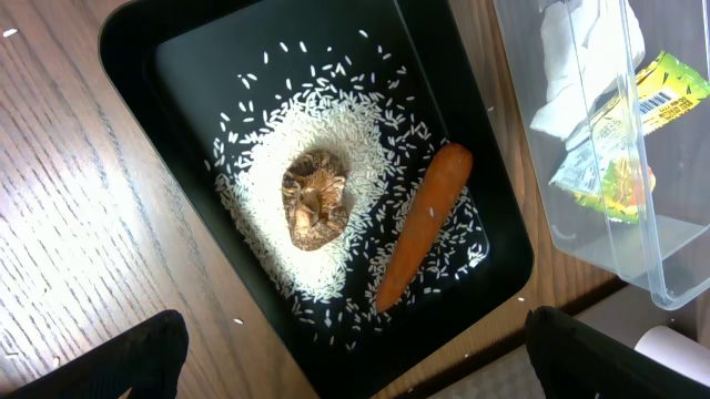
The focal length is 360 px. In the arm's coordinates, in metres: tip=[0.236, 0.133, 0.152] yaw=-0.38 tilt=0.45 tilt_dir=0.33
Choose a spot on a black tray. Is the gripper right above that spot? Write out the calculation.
Black tray: at (413, 22)
Spot straight below the gripper: (274, 211)
Error right in the picture ≈ 0.096 m
Error up in the picture ≈ 0.128 m
Picture right, in the arm's axes = (cos(yaw), sin(yaw)) = (cos(-0.38), sin(-0.38)) = (0.929, -0.371)
Picture up, in the arm's axes = (-sin(yaw), cos(yaw)) = (0.371, 0.929)
Move = error right * picture right + error up * picture up = 0.096 * (0.929, -0.371) + 0.128 * (0.371, 0.929) = (0.137, 0.083) m
Target = tip + move = (0.236, 0.133) + (0.137, 0.083) = (0.373, 0.216) m
Distance to move = sqrt(0.137^2 + 0.083^2) = 0.160 m
Lined up (within 0.02 m)? 0.160 >= 0.02, so no
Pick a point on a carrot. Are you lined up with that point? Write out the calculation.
Carrot: at (442, 184)
Spot straight below the gripper: (274, 211)
Error right in the picture ≈ 0.112 m
Error up in the picture ≈ 0.018 m
Picture right, in the arm's axes = (cos(yaw), sin(yaw)) = (cos(-0.38), sin(-0.38)) = (0.929, -0.371)
Picture up, in the arm's axes = (-sin(yaw), cos(yaw)) = (0.371, 0.929)
Move = error right * picture right + error up * picture up = 0.112 * (0.929, -0.371) + 0.018 * (0.371, 0.929) = (0.111, -0.025) m
Target = tip + move = (0.236, 0.133) + (0.111, -0.025) = (0.347, 0.108) m
Distance to move = sqrt(0.111^2 + (-0.025)^2) = 0.114 m
Lined up (within 0.02 m)? 0.114 >= 0.02, so no
